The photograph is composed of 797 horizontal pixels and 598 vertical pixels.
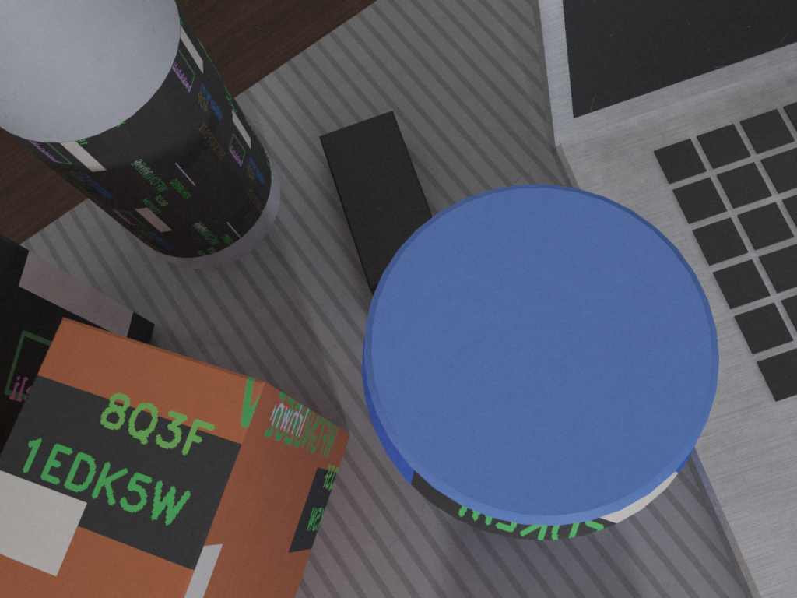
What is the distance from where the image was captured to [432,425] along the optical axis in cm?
15.9

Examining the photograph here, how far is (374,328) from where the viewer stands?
0.167 meters

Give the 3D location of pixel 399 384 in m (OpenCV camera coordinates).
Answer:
(0.000, 0.019, 0.163)

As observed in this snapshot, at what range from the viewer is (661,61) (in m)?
0.293

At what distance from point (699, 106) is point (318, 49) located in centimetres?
17.7

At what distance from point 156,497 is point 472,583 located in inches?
5.72

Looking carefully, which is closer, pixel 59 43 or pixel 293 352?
pixel 59 43

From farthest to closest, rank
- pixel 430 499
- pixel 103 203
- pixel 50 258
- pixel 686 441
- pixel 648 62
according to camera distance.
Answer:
pixel 50 258 → pixel 648 62 → pixel 103 203 → pixel 430 499 → pixel 686 441

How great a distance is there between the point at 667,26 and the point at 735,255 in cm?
9.4

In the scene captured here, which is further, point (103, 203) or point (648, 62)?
point (648, 62)

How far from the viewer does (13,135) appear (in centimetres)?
21.8

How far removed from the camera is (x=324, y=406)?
0.985ft

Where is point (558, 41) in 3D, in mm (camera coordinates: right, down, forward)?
(62, -99, 279)

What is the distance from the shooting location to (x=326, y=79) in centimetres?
34.6

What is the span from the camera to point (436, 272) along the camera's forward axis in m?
0.170

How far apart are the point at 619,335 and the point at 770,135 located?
0.189 metres

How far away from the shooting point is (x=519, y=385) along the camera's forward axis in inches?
6.29
